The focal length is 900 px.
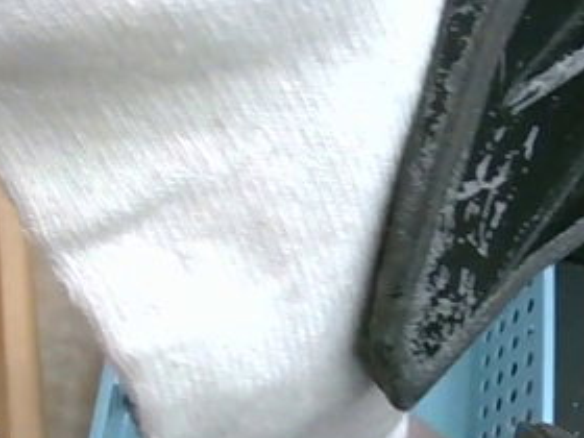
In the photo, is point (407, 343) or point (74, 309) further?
point (74, 309)

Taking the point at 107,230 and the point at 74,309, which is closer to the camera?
the point at 107,230

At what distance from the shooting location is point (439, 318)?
10.5 cm

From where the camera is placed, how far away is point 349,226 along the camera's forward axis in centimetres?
9.7

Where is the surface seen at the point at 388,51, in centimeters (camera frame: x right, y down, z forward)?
(1.0, -1.7, 9.6)

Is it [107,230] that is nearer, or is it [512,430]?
[107,230]

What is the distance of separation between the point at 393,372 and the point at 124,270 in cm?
3.3

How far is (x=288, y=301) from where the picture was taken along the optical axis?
0.097m

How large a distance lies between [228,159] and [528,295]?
40.8 centimetres

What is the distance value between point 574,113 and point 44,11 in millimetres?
74

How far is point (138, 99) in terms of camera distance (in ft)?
0.288

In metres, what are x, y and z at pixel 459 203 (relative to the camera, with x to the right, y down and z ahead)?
(0.019, -0.001, 0.104)

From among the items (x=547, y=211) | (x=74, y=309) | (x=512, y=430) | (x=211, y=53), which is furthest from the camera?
(x=74, y=309)

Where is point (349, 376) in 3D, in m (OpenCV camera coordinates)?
(0.007, 0.019, 0.105)

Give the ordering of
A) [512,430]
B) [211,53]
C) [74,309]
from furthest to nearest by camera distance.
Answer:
[74,309] → [512,430] → [211,53]

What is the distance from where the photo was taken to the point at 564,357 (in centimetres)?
53.1

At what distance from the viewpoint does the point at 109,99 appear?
87mm

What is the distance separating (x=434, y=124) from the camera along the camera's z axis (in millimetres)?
100

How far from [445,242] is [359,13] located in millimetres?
28

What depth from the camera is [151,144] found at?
0.089m

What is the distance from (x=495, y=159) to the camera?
0.109 m

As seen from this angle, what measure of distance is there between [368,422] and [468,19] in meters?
0.050
